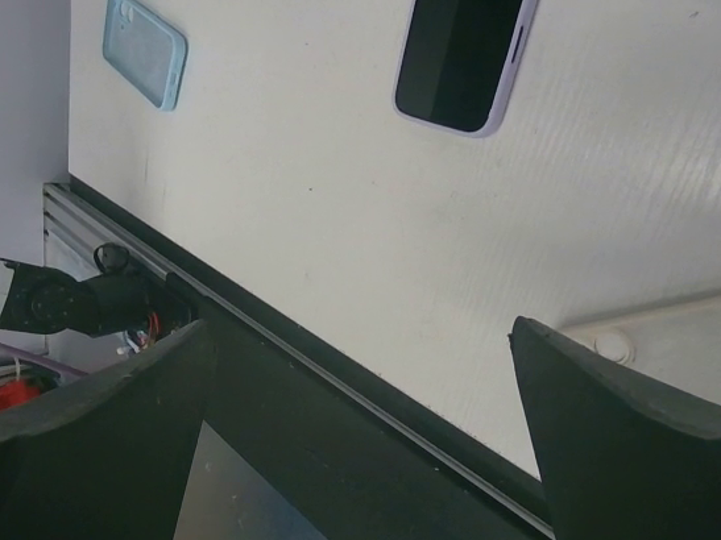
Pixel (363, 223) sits 367 mm from the camera.
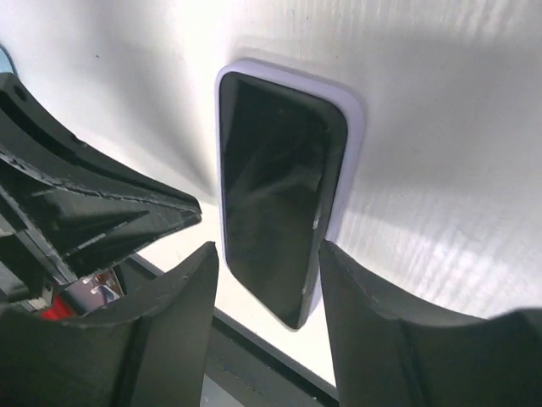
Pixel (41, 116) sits 160 mm from the camera.
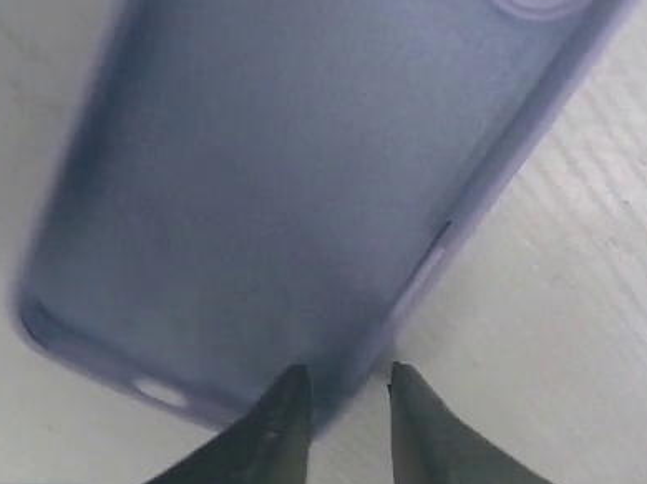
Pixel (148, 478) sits 167 mm from the camera.
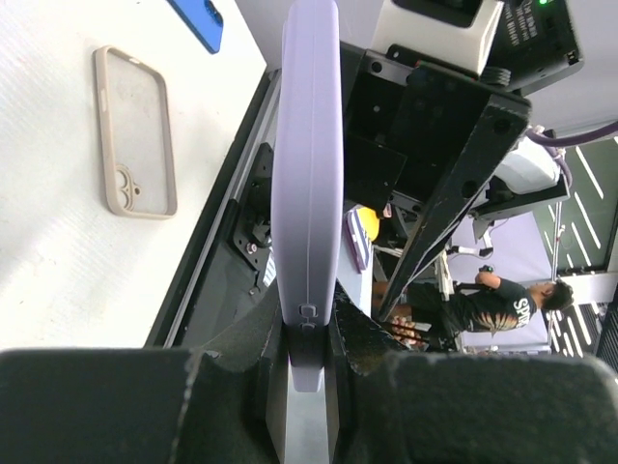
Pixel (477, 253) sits 3226 mm from the camera.
